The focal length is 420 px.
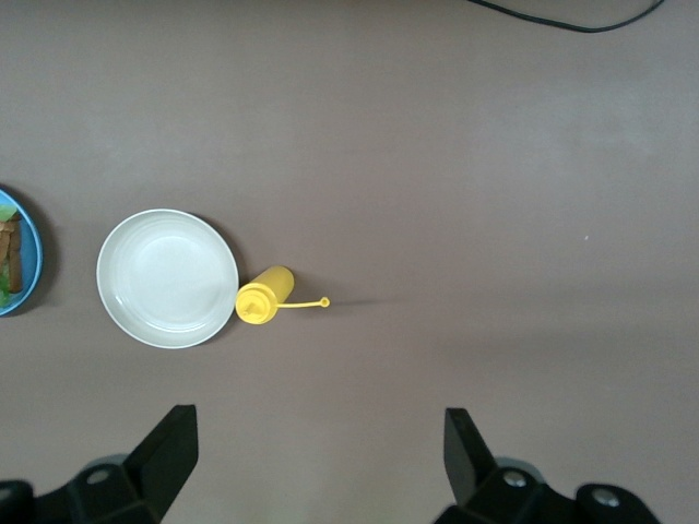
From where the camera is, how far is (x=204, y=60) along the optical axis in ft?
1.823

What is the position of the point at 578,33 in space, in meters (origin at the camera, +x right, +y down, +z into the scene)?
(0.296, -0.302, 0.547)

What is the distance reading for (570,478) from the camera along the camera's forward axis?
650mm

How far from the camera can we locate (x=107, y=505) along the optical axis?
9.5 cm

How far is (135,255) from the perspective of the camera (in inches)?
23.33

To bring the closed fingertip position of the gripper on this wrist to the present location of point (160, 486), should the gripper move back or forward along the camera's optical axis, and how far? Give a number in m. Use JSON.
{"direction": "back", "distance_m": 0.043}

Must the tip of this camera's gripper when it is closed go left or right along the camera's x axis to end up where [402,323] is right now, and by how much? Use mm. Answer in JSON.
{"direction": "right", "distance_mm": 83}

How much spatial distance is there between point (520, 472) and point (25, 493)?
12.7cm

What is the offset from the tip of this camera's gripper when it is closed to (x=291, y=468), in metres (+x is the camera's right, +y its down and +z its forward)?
(-0.084, 0.258, 0.488)

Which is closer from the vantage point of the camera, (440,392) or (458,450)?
(458,450)

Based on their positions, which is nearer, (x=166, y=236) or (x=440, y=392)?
(x=166, y=236)

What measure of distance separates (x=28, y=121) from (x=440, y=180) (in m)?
0.568

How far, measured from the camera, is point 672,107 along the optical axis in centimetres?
56.1

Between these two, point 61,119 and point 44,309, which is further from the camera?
point 44,309

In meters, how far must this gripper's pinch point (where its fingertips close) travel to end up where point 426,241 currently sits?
0.453

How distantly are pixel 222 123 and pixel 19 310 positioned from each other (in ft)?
1.343

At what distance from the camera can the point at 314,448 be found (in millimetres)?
645

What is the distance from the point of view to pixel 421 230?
23.23 inches

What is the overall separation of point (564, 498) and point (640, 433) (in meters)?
0.687

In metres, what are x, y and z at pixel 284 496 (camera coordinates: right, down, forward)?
(-0.106, 0.365, 0.659)

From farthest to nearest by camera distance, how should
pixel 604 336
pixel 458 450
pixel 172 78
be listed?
pixel 604 336 → pixel 172 78 → pixel 458 450

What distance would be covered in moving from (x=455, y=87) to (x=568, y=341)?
1.294ft

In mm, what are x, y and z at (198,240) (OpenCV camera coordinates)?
(-215, -32, 588)

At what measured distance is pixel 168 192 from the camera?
58.5cm

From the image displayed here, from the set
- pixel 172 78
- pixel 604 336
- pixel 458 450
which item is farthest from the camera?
pixel 604 336

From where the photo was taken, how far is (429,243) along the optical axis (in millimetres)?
593

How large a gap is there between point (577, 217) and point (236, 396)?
21.92 inches
